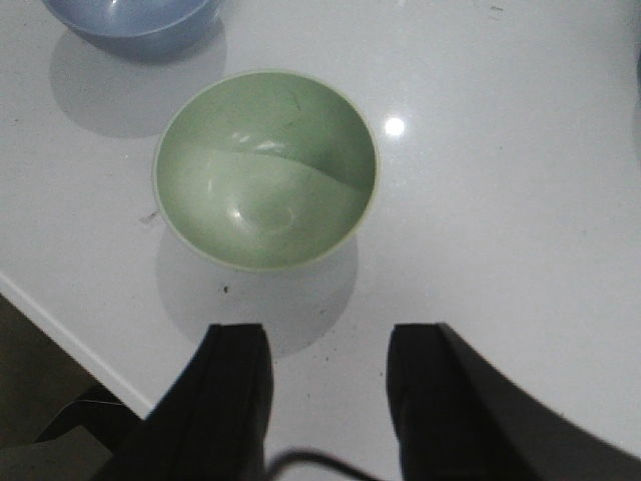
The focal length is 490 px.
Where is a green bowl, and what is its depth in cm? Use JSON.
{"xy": [265, 162], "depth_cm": 34.3}
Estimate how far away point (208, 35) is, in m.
0.394
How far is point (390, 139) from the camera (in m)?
0.361
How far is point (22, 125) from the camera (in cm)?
36.9
